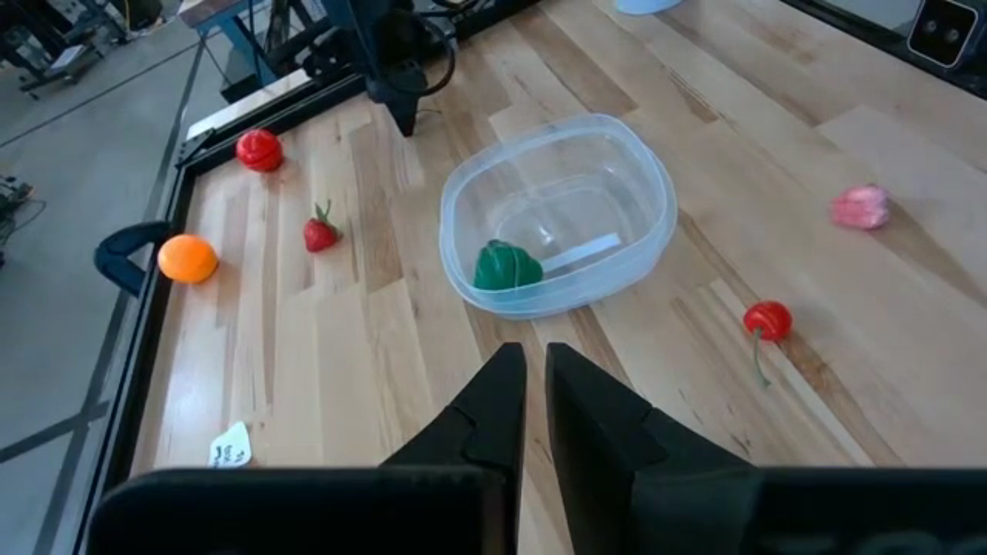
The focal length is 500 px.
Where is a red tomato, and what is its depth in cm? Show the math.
Position in the image: (768, 316)
Endpoints: (760, 334), (779, 302)
Span in the image = √((779 - 760)² + (334 - 302)²) = 37 px
Physical span ≈ 2.2 cm
Depth = focal length · physical span / span in the image = 500 · 2.2 / 37 = 29.7 cm
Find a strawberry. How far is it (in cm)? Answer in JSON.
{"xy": [324, 236], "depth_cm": 49.2}
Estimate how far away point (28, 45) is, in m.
3.879
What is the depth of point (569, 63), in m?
0.554
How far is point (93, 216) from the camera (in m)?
2.824
